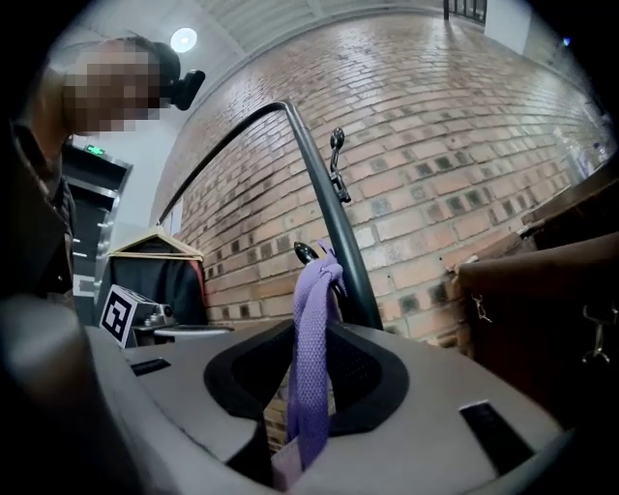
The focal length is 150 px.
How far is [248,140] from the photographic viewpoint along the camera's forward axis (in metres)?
0.658

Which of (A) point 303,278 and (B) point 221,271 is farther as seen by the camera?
(B) point 221,271

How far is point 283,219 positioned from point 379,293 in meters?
0.351

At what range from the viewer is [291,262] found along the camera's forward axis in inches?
16.82

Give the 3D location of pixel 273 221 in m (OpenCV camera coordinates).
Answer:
(-0.122, -0.087, 0.480)

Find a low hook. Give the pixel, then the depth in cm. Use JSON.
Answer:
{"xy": [306, 252], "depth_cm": 15.7}

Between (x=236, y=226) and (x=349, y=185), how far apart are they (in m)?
0.456

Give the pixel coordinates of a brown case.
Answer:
(541, 290)

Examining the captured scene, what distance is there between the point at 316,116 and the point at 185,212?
40.18 inches

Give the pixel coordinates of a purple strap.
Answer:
[312, 358]

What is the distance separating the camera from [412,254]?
30.4cm

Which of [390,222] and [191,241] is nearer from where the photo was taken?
[390,222]

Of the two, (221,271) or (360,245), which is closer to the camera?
(360,245)

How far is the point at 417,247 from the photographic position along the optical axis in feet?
0.989

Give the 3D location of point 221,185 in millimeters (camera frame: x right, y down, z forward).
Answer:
(-463, -332, 671)

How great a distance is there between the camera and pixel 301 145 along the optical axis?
18.5 cm

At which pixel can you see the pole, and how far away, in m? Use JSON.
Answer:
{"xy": [324, 202], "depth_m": 0.153}

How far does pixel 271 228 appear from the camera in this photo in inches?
18.85

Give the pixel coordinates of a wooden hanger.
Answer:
(156,255)

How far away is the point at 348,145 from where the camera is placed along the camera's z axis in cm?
41.5

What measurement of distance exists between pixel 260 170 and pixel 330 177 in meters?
0.521

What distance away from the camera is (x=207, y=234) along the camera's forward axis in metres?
0.649
